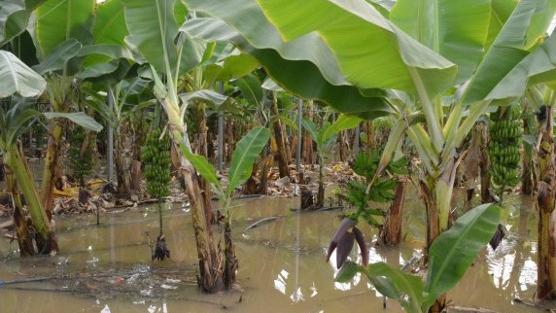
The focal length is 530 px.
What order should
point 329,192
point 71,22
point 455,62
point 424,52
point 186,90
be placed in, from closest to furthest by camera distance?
point 424,52 < point 455,62 < point 71,22 < point 186,90 < point 329,192

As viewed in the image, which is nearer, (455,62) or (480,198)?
(455,62)

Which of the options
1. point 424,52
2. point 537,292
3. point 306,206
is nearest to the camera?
point 424,52

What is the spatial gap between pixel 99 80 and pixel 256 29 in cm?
406

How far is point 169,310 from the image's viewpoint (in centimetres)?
368

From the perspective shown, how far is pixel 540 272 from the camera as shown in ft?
12.5

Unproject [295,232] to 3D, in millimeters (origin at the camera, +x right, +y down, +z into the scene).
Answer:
(210, 895, 6139)

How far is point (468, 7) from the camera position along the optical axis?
8.05 ft

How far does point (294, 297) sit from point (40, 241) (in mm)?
2548

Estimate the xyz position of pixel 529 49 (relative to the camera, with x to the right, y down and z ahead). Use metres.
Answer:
(1.35, -0.58, 2.88)

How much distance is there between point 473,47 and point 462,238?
90cm

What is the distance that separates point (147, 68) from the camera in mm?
5321

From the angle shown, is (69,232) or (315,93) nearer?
(315,93)

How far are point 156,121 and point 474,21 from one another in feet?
11.5

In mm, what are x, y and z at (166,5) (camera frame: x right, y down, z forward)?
(-817, -1108, 3858)

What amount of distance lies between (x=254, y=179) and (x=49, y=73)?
4.05 m

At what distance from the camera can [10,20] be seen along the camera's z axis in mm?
4331

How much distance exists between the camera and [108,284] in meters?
4.13

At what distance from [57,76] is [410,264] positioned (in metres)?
3.85

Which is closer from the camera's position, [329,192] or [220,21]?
[220,21]

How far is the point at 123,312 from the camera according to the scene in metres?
3.61

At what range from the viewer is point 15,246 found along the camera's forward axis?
5.23m

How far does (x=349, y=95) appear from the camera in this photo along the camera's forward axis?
260 cm
